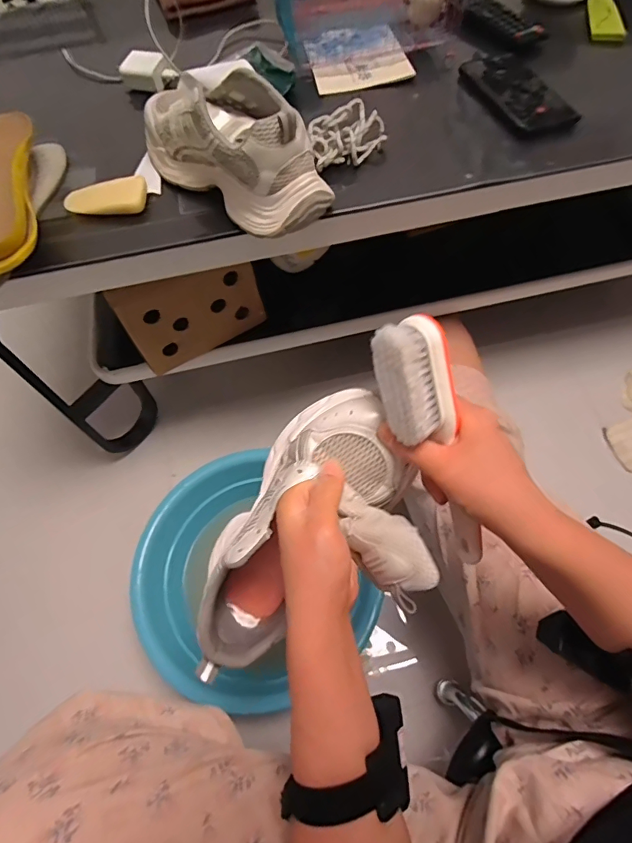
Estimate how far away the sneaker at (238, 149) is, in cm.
47.0
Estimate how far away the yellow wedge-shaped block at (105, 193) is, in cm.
50.7
